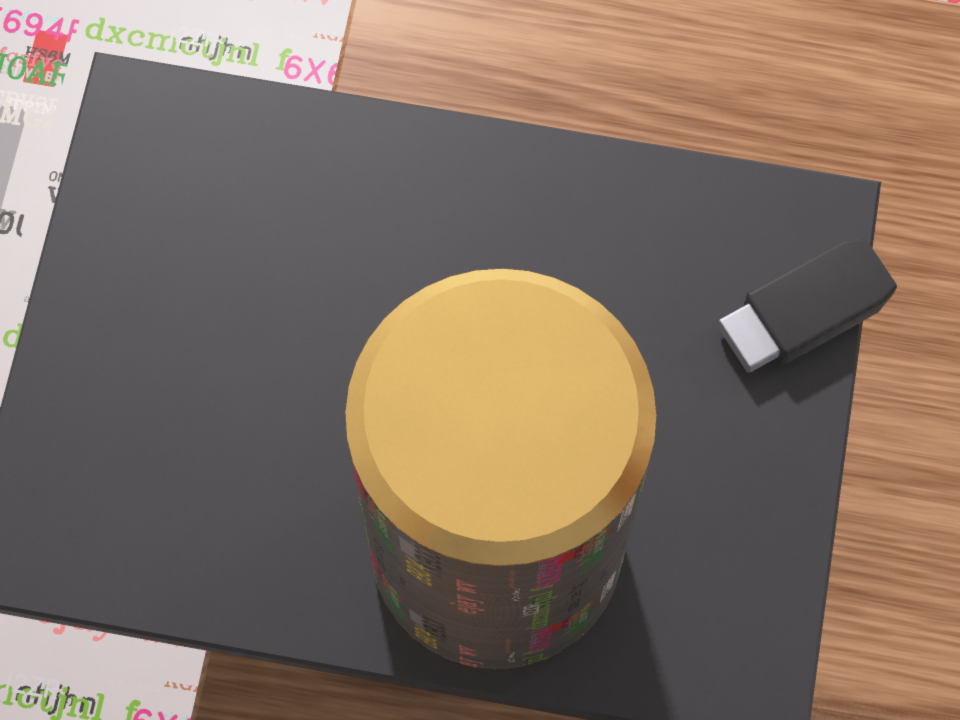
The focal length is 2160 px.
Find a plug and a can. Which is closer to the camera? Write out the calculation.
Plug: pixel (808, 305), depth ≈ 58.3 cm
Can: pixel (499, 462), depth ≈ 45.2 cm
Compare the depths: 45.2 < 58.3
Closer to the camera: can
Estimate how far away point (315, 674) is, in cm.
69.3
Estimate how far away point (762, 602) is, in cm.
56.7
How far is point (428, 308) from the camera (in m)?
0.463
